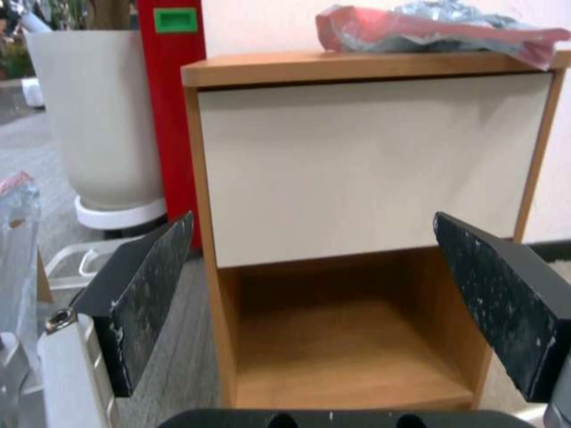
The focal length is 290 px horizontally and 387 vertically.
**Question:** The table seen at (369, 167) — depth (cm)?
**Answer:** Roughly 30.3 cm.

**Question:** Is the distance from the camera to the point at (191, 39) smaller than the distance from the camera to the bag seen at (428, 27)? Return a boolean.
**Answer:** False

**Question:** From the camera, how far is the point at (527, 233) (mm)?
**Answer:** It's roughly 788 mm from the lens.

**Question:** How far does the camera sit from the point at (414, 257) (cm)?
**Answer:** The point at (414, 257) sits about 61.6 cm away.

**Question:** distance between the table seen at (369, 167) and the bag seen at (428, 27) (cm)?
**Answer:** 10.7 cm

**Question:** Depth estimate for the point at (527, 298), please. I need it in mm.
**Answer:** That's 75 mm.

